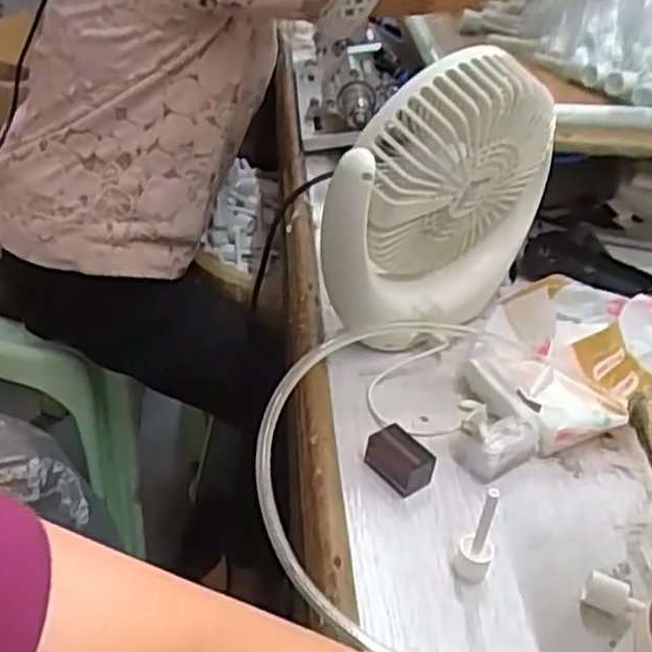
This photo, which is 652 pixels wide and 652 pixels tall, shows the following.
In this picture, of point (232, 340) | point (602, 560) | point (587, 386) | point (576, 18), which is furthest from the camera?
point (232, 340)

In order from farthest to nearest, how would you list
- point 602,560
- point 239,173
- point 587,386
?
1. point 239,173
2. point 587,386
3. point 602,560

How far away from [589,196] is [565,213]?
0.136 feet

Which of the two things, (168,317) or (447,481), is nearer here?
(447,481)

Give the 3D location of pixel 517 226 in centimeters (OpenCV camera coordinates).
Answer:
(15.2, -7.9, 64.6)

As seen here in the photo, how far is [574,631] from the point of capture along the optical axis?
450mm

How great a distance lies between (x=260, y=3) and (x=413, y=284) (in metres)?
0.347

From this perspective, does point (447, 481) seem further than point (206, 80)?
No

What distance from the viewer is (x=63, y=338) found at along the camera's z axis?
97.5 centimetres

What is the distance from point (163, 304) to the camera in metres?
0.916

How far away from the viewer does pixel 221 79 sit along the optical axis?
853 millimetres

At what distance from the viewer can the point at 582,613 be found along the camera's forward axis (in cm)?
45.2

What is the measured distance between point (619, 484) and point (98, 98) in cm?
62.6

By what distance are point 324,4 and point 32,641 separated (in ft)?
2.312

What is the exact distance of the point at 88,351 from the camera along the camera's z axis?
97.5 centimetres

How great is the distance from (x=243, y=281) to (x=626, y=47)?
19.38 inches

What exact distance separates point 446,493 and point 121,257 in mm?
519

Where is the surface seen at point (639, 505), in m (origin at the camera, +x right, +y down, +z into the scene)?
(0.197, 0.113, 0.517)

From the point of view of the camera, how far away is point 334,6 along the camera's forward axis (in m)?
0.772

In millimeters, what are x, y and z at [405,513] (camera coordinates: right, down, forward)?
(48, 114, 495)

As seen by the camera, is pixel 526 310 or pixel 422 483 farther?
pixel 526 310

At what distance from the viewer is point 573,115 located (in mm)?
690

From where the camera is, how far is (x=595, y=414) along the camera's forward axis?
1.783ft
